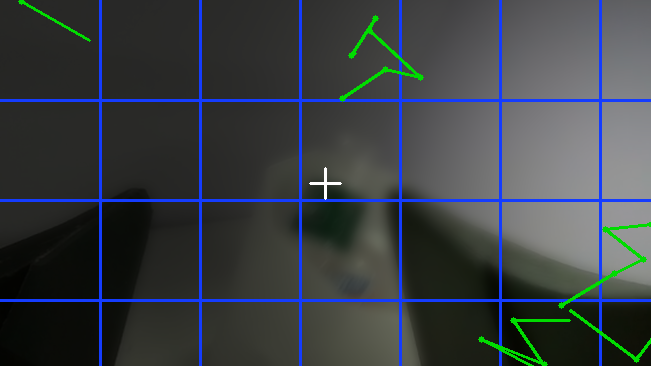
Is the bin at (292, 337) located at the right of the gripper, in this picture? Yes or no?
Yes
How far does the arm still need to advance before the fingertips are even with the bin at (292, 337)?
2.8 cm
